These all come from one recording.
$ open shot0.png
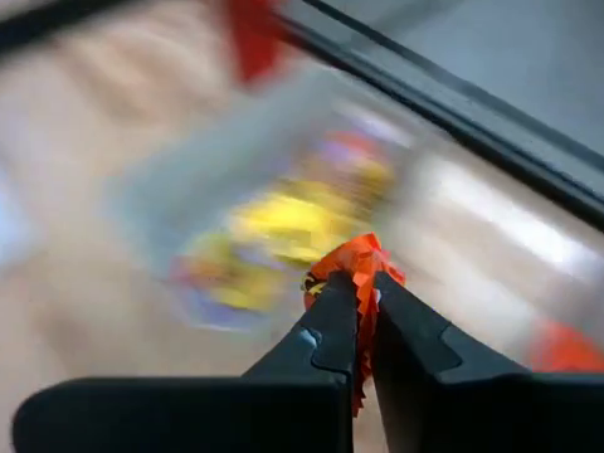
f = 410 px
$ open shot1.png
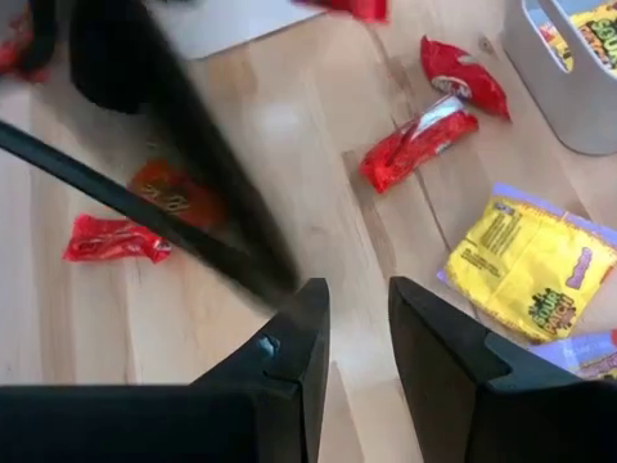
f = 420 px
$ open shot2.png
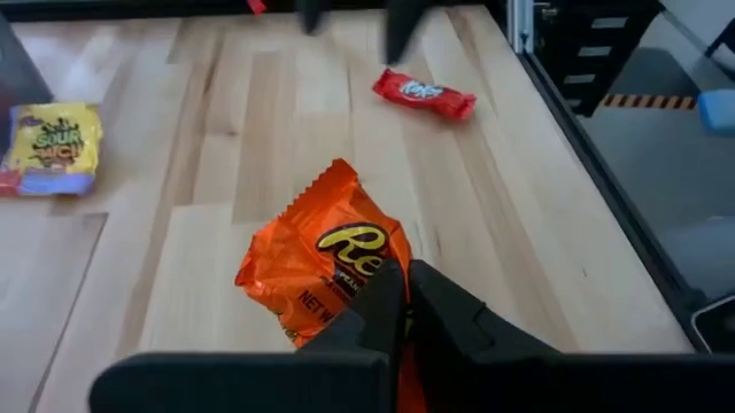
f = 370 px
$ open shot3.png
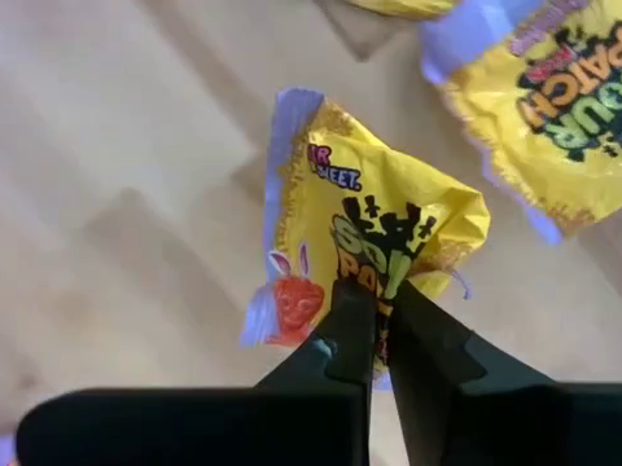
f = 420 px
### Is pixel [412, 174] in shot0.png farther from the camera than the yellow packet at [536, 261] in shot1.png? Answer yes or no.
yes

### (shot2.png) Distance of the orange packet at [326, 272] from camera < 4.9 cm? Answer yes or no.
no

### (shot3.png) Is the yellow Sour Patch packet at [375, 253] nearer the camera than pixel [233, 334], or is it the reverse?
the yellow Sour Patch packet at [375, 253]

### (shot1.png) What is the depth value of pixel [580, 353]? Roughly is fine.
22 cm

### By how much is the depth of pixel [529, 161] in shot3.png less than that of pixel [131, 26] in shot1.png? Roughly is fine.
6 cm

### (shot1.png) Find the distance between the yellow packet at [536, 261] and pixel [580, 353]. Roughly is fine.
5 cm

